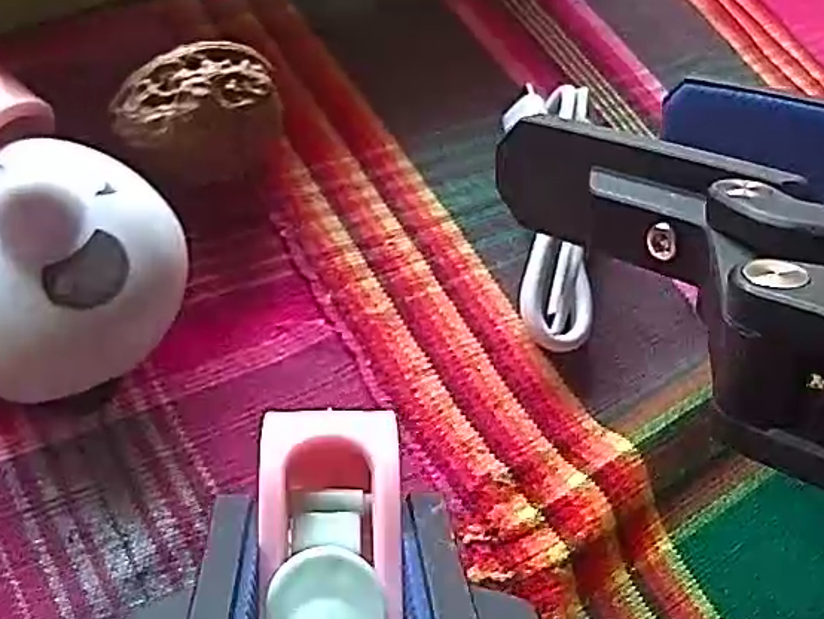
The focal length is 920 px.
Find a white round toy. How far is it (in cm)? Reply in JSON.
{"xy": [49, 274], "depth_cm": 12.6}
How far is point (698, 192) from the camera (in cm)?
12.0
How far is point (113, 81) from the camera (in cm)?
17.5
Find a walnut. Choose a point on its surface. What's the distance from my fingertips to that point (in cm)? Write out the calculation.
Where the fingertips would meet: at (324, 528), depth ≈ 13.1 cm
Walnut: at (198, 112), depth ≈ 14.5 cm
Forward = object depth - fingertip depth = 14.5 - 13.1 = 1.4 cm
Right of the fingertips ≈ -2.0 cm
Down from the fingertips ≈ -6.3 cm
Total distance = √(forward² + right² + down²) = √(1.4² + (-2.0)² + (-6.3)²) = 6.8 cm
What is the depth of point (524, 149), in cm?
14.1
